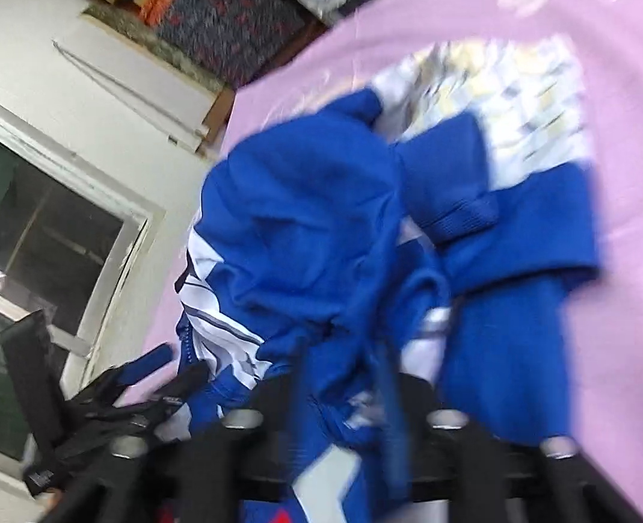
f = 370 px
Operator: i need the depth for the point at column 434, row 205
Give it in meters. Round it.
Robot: 0.16 meters
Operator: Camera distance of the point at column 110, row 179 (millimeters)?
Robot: 1198 millimeters
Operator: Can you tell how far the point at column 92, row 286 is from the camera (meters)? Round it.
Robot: 1.19 meters
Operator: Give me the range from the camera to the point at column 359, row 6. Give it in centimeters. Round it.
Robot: 102 centimeters
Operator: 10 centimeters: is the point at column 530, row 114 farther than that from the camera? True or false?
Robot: true
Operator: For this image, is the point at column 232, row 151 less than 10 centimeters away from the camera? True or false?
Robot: false
